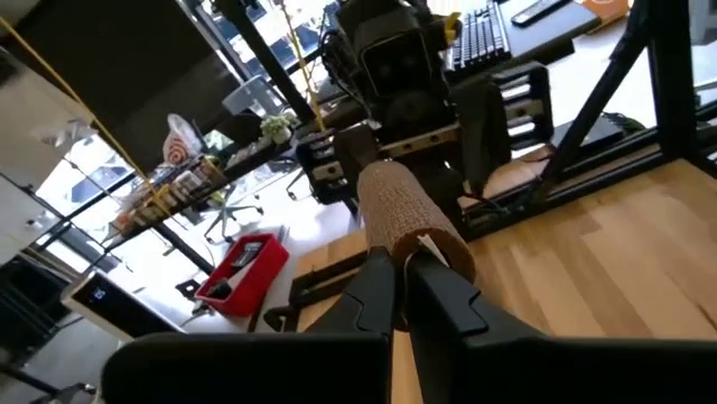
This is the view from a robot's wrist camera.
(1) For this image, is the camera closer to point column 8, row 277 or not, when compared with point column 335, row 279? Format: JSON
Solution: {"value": false}
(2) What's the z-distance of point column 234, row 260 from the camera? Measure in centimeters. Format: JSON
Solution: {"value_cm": 270}
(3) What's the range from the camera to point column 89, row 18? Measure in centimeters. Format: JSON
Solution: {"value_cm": 289}
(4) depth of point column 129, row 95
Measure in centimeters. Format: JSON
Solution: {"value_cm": 315}
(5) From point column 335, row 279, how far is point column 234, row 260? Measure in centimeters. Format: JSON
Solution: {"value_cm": 215}
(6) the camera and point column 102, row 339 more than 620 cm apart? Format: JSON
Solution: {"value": false}
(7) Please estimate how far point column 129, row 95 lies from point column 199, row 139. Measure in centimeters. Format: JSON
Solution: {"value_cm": 69}
